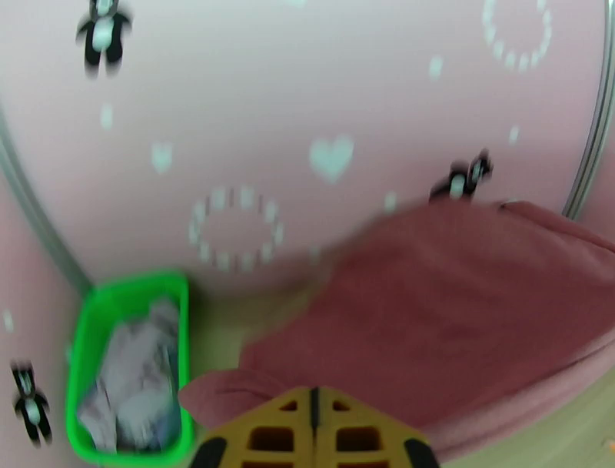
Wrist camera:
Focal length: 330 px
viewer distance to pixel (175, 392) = 43.6 centimetres
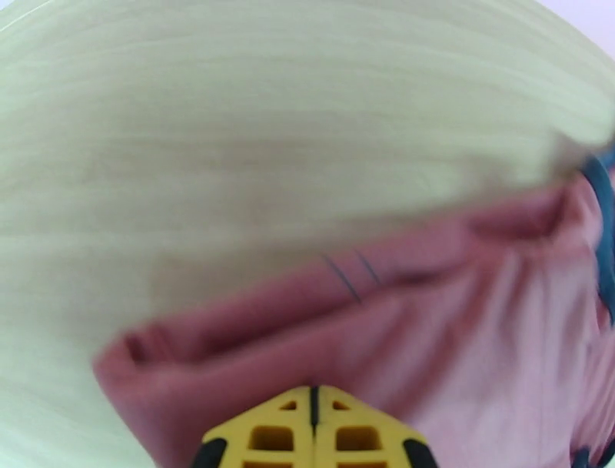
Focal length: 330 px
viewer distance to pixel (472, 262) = 11.8 centimetres
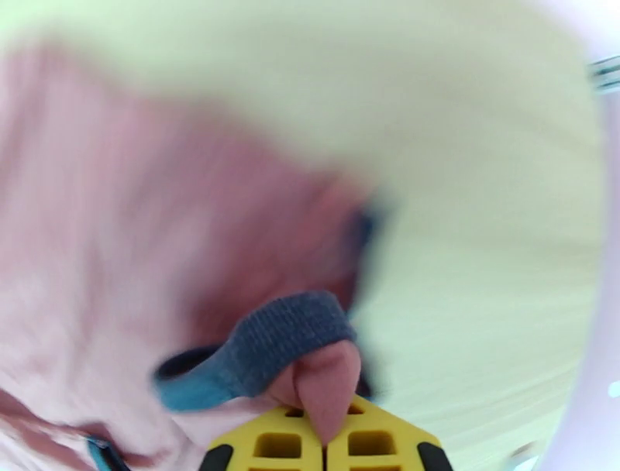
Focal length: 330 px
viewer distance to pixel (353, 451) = 7.0 centimetres
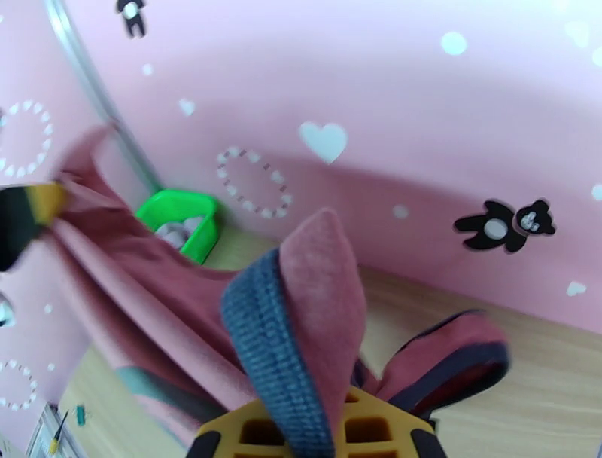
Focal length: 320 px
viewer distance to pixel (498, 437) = 32.6 centimetres
